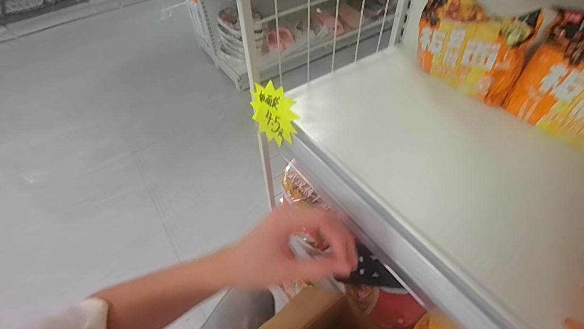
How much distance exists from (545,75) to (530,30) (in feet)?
0.203

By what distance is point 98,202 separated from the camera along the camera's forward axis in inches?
59.87

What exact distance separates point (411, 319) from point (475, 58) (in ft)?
1.399

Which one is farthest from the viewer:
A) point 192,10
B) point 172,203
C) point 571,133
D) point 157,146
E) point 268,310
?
point 192,10

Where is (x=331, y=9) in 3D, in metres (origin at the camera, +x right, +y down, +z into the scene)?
(0.060, -0.233, 0.446)

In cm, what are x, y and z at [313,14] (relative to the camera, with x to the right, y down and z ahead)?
(3.2, -21.9, 43.4)

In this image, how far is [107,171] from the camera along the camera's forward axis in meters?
1.577

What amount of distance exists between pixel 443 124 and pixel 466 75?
80 millimetres

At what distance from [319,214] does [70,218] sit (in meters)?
1.793

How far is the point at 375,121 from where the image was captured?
0.487 meters

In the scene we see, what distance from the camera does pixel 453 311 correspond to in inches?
13.15

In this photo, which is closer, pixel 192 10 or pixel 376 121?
pixel 376 121

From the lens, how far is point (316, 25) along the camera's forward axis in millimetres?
449

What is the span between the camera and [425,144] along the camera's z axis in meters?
0.485

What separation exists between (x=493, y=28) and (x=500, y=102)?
0.105 m

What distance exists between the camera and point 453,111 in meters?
0.470

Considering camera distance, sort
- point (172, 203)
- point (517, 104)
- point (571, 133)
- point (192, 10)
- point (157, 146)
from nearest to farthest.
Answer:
point (571, 133) → point (517, 104) → point (172, 203) → point (157, 146) → point (192, 10)

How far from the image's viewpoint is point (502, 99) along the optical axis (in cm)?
42.2

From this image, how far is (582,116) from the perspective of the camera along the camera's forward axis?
0.351 metres

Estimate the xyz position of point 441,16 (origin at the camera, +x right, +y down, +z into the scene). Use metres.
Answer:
(0.213, -0.211, 0.424)

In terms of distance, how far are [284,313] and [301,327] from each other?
0.078m

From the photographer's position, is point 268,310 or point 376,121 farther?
point 268,310

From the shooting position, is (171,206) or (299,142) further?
(171,206)
